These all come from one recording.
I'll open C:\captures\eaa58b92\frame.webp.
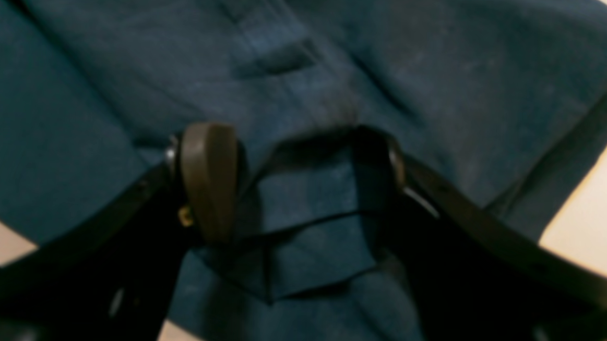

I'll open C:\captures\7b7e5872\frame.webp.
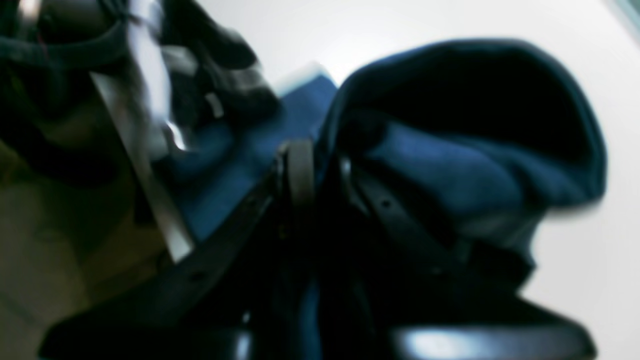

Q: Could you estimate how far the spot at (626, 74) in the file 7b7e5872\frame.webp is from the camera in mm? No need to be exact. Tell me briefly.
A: I'd estimate 307 mm.
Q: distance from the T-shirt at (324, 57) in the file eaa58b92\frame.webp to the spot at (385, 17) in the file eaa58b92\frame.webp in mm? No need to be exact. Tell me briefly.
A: Best guess: 26 mm.
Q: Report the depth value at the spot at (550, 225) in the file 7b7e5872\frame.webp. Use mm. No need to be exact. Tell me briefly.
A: Estimated at 240 mm.
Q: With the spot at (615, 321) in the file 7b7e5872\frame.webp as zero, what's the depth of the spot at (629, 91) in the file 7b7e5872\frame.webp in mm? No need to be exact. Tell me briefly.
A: By about 82 mm.
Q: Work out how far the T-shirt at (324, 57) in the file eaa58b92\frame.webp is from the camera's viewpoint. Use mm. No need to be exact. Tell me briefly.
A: Looks like 108 mm.
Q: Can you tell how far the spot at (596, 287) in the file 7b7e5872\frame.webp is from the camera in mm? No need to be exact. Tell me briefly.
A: Close to 224 mm.
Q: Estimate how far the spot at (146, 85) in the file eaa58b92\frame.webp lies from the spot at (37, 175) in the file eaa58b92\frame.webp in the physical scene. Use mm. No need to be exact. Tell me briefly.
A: Close to 61 mm.
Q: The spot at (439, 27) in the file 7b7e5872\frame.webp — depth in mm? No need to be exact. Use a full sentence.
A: The spot at (439, 27) in the file 7b7e5872\frame.webp sits about 305 mm away.
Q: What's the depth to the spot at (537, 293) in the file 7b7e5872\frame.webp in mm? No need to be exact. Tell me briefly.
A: It's about 219 mm away.
